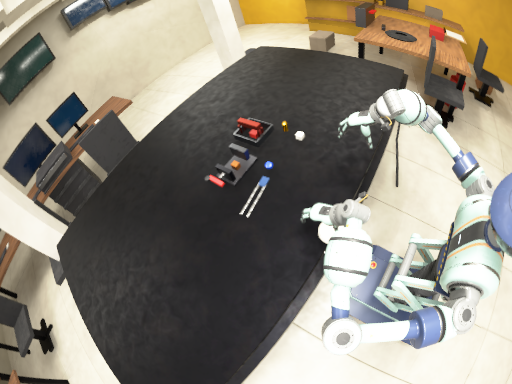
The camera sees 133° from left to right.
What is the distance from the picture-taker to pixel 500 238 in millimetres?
254

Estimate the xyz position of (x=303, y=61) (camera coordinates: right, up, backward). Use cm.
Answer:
(38.9, 106.9, -155.6)

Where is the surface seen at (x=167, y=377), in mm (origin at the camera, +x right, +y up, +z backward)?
(-340, -713, -583)

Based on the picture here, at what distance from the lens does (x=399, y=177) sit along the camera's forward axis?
5.684 ft

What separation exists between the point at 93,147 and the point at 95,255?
4.307 feet

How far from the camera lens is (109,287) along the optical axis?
85.0cm

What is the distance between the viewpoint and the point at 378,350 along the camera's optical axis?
106.4 centimetres

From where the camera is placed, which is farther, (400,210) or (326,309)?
(400,210)

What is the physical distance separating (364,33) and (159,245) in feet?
10.028

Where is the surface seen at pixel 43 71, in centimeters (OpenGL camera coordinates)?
(-406.5, 230.5, -231.4)

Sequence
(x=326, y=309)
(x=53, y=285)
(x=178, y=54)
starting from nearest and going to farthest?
(x=326, y=309) → (x=53, y=285) → (x=178, y=54)

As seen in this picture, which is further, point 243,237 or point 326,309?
point 326,309

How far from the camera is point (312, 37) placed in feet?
10.651

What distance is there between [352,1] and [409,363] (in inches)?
216.54

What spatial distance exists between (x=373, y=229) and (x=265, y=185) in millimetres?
1123

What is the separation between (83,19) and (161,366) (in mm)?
5205

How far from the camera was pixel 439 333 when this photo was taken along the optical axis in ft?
1.036

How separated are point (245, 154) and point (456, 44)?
356.1 centimetres

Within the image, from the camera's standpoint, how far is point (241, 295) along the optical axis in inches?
28.67

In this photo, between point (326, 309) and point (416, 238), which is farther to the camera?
point (326, 309)

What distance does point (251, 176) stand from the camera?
3.320 feet

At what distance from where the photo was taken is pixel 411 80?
97.48 inches

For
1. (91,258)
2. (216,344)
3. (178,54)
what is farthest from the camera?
(178,54)
